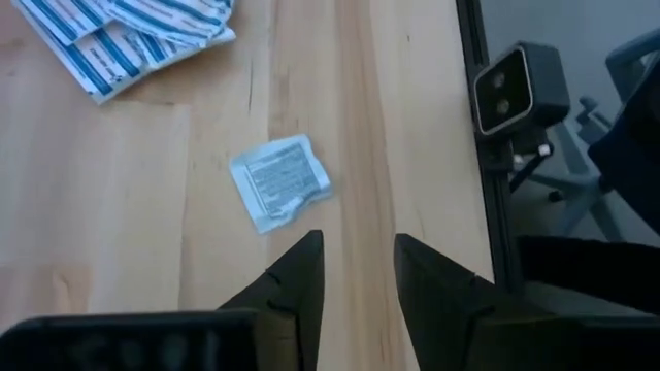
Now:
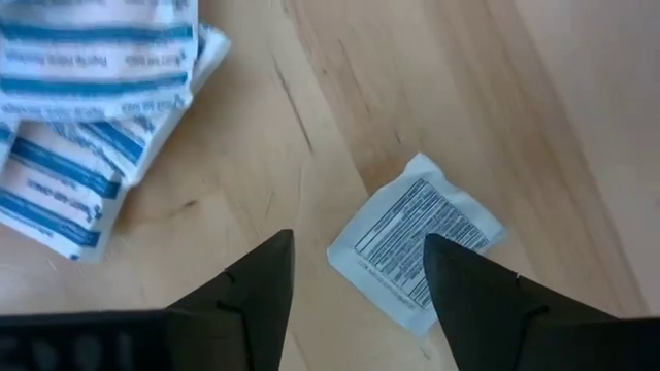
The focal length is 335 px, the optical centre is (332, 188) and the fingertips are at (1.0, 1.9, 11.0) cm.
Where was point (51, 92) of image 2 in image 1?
[136, 15]
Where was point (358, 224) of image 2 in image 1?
[255, 154]
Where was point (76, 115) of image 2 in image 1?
[142, 29]
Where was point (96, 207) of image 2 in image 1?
[119, 76]
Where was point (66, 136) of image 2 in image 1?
[127, 38]
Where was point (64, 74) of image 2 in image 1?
[148, 12]
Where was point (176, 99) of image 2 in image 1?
[197, 44]
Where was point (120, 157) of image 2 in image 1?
[150, 57]
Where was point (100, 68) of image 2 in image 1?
[168, 18]
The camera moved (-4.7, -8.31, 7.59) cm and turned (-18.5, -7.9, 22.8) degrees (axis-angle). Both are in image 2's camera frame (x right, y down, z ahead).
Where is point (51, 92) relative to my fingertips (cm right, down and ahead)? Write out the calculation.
In image 1: (136, 15)
Lens distortion: small
Corrected for the turn = (136, 15) rotated by (18.5, 7.9, -22.8) degrees = (84, -24)
Parallax in y = -24 − 92 = -116 px
Pixels from centre = -24 − 188 = -212 px
Depth = (focal length × move down − pixels from centre × move ahead) / parallax = (335 × (-8.31) − (-212) × 7.59) / (-116) = (-2783.85 − (-1609.08)) / (-116) = -1174.77 / (-116) = 10.1 cm
Right of the camera ≈ -8.6 cm
Down from the camera ≈ -3.0 cm
Offset = (right, down, depth) − fingertips = (-8.6, -3.0, 10.1) − (1.0, 1.9, 11.0) = (-9.6, -4.9, -0.9) cm
Is that point where the fingertips would close? no
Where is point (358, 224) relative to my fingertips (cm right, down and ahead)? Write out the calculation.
In image 1: (255, 154)
Lens distortion: small
Corrected for the turn = (255, 154) rotated by (18.5, 7.9, -22.8) degrees = (268, 69)
Parallax in y = 69 − 224 = -155 px
Pixels from centre = 69 − 188 = -119 px
Depth = (focal length × move down − pixels from centre × move ahead) / parallax = (335 × (-8.31) − (-119) × 7.59) / (-155) = (-2783.85 − (-903.21)) / (-155) = -1880.64 / (-155) = 12.1 cm
Right of the camera = (x − centre x) × depth / focal length = (358 − 332) × 12.1 / 335 = 0.9 cm
Down from the camera = (y − centre y) × depth / focal length = (224 − 188) × 12.1 / 335 = 1.3 cm
Offset = (right, down, depth) − fingertips = (0.9, 1.3, 12.1) − (1.0, 1.9, 11.0) = (-0.1, -0.6, 1.1) cm
Is that point where the fingertips would close? maybe
